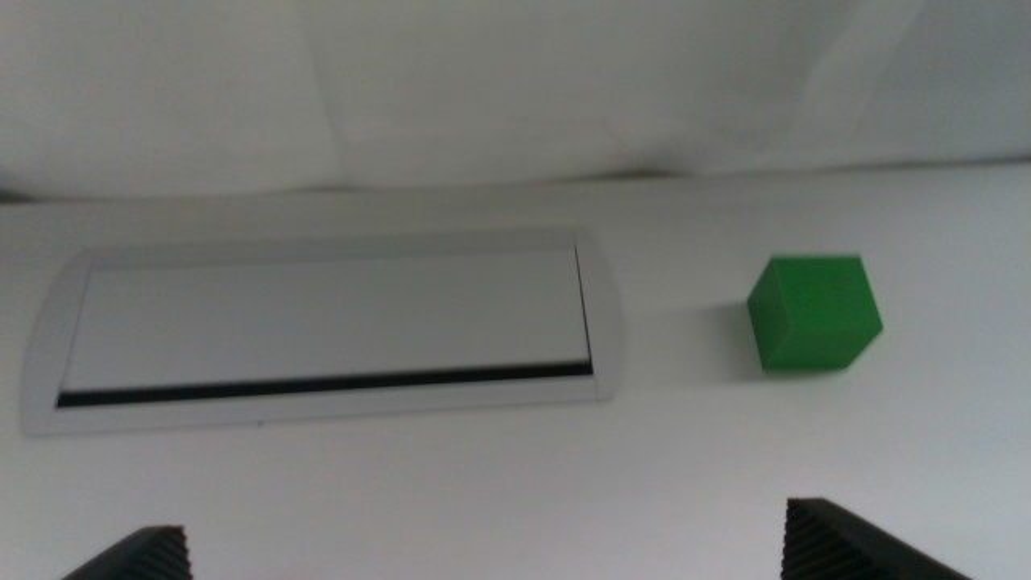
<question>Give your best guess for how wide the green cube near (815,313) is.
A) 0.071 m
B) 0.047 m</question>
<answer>A</answer>
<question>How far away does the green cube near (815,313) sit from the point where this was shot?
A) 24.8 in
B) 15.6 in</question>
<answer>B</answer>
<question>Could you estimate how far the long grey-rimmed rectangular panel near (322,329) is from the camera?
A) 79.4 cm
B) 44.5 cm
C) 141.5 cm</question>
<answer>B</answer>
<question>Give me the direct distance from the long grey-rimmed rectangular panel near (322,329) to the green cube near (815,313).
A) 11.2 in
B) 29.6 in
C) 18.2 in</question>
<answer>A</answer>
